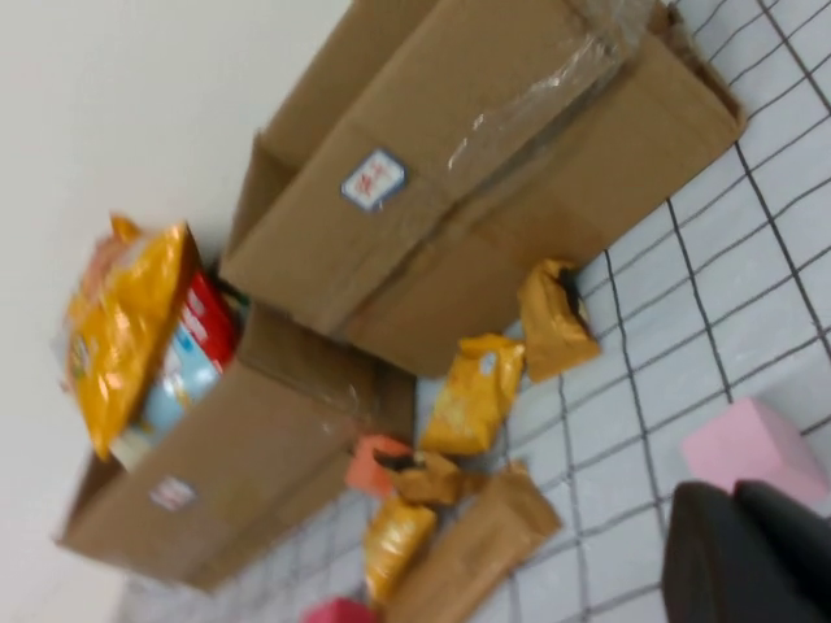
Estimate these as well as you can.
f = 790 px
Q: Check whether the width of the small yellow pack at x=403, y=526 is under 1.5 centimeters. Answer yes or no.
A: No.
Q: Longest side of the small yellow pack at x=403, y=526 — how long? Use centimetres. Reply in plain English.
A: Somewhere around 5.5 centimeters.
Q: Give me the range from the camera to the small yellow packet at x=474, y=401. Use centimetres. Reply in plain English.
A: The depth is 49.5 centimeters.
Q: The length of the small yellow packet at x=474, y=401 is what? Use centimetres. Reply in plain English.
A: Looks like 8.3 centimeters.
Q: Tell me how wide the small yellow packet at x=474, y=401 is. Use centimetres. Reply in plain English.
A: Best guess: 4.5 centimeters.
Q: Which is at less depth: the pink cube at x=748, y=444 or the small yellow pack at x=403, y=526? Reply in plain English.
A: The closer one is the pink cube.
